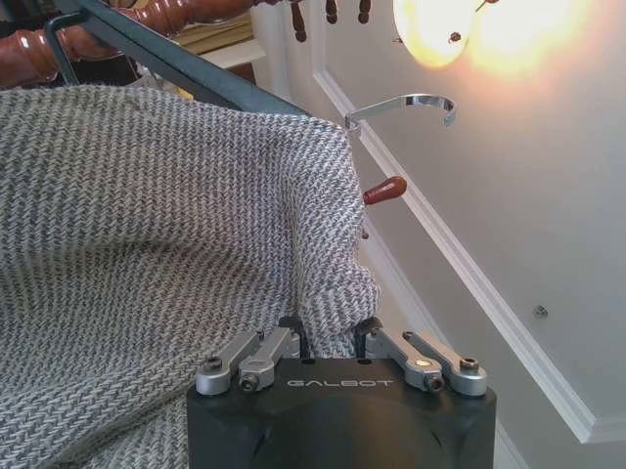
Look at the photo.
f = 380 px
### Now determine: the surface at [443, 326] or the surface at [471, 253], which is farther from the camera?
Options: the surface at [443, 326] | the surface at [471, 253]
the surface at [443, 326]

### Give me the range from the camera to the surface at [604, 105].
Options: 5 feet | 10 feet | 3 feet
5 feet

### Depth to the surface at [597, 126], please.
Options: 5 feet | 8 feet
5 feet

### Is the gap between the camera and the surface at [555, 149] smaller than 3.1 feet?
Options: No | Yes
No

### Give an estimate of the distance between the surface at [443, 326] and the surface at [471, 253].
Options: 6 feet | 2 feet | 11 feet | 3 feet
3 feet

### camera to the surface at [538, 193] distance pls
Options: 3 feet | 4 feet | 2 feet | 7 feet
7 feet

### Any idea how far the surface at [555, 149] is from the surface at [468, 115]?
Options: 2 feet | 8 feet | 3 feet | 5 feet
2 feet

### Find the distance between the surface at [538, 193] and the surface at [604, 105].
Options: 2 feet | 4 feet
2 feet

